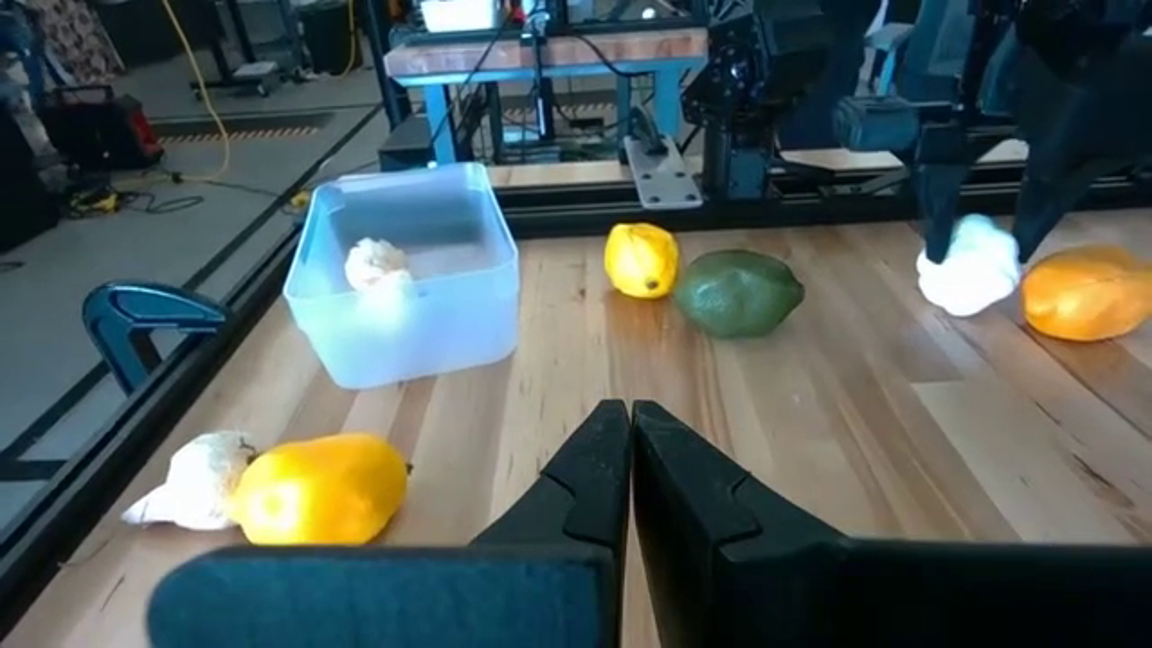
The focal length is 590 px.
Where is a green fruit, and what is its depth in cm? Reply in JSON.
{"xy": [738, 294], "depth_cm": 33.8}
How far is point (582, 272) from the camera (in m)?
0.438
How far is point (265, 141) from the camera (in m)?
3.800
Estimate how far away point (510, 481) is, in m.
0.278
